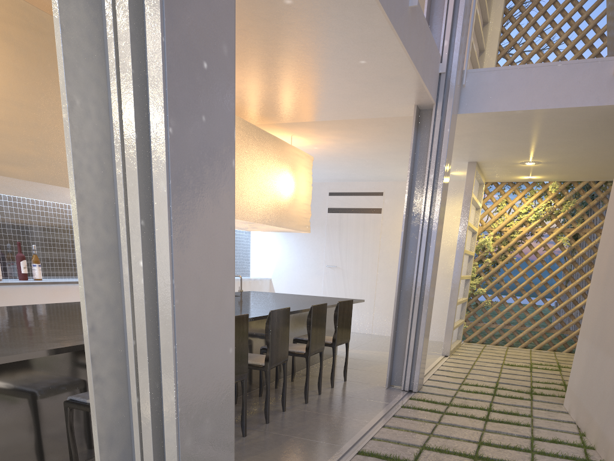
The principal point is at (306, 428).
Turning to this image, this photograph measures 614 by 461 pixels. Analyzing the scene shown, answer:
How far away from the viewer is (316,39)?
59.8 inches

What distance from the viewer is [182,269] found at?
0.63 meters

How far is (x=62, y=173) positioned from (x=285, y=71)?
91 cm

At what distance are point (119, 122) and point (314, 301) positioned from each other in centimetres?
228

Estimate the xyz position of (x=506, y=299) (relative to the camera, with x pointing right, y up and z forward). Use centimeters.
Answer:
(162, 106, 401)

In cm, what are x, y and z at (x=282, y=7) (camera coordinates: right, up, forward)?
(-7, 114, 133)

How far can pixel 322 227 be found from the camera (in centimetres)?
430

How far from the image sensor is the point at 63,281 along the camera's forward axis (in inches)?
102

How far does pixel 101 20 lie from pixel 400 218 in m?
3.75

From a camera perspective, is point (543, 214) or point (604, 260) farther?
point (543, 214)

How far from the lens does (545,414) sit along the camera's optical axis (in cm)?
216

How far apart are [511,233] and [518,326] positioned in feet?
2.41

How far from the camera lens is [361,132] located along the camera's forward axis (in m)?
2.55

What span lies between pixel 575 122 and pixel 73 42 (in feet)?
7.76

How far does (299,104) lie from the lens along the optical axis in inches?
84.7

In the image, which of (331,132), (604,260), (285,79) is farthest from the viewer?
(331,132)

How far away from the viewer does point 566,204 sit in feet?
12.0

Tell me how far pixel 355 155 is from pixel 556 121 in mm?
1262

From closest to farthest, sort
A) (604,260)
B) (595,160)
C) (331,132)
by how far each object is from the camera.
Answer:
(604,260) < (331,132) < (595,160)

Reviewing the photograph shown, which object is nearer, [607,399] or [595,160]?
[607,399]

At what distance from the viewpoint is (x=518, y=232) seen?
3.88 m

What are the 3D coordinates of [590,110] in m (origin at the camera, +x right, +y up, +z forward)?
(1.16, 1.31, 2.03)

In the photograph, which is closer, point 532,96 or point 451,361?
point 532,96
